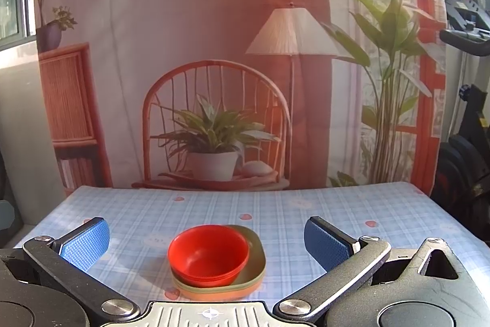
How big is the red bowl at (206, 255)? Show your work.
Physical size ≈ 12.1 cm
Edges: (167, 256), (248, 256)
Size in pixels = 248 - 167 = 81 px
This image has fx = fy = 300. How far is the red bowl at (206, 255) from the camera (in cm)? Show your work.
Depth = focal length * physical size / size in pixels = 300 * 12.1 / 81 = 44.8 cm
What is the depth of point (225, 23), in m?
0.731
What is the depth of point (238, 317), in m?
0.051
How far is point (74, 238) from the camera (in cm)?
9.8
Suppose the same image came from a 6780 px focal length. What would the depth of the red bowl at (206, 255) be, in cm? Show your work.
Depth = focal length * physical size / size in pixels = 6780 * 12.1 / 81 = 1012.8 cm
